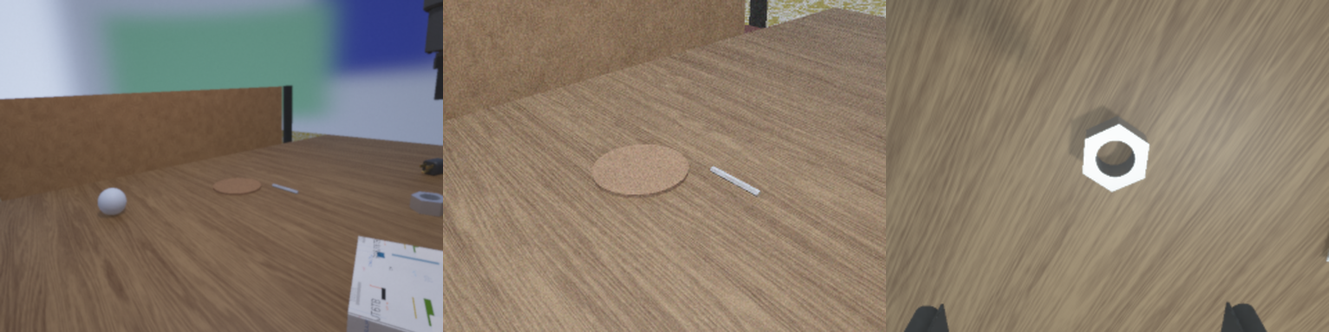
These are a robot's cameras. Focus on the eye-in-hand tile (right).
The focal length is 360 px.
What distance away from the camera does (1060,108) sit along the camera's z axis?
8.91 inches

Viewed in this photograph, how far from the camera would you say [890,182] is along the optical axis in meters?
0.244

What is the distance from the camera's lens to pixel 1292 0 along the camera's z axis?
20.6cm

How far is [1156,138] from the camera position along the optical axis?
0.774ft

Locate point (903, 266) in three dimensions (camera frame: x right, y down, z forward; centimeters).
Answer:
(-15.8, 7.7, 27.2)

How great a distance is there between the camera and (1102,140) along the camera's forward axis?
214 millimetres

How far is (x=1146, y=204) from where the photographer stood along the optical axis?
255 millimetres

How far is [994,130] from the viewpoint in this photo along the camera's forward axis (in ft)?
0.758

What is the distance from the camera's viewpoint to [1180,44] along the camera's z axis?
213mm

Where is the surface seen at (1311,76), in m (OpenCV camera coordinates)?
(0.124, -0.055, 0.223)

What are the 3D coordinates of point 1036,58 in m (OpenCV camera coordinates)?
(-0.043, -0.066, 0.214)

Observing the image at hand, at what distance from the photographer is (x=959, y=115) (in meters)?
0.226
